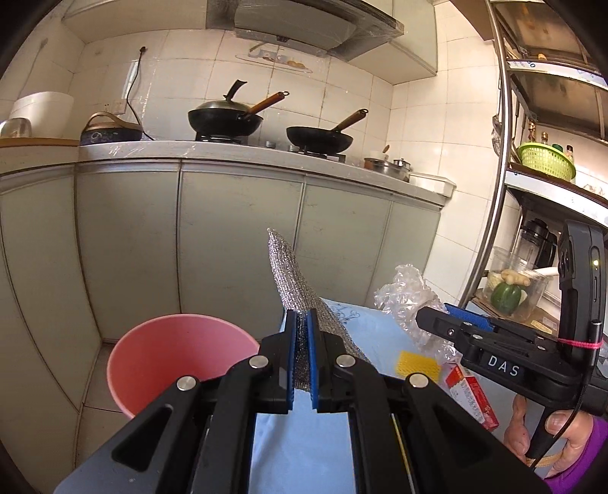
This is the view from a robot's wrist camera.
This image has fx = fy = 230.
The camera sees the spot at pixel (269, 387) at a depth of 7.0 centimeters.
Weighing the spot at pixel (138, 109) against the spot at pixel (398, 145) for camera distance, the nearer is the spot at pixel (138, 109).
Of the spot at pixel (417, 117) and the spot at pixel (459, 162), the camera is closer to the spot at pixel (459, 162).
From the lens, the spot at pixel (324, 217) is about 83.1 centimeters away.
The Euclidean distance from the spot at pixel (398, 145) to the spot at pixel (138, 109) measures 158.5 centimeters.
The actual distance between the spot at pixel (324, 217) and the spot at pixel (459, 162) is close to 80.6 centimeters.
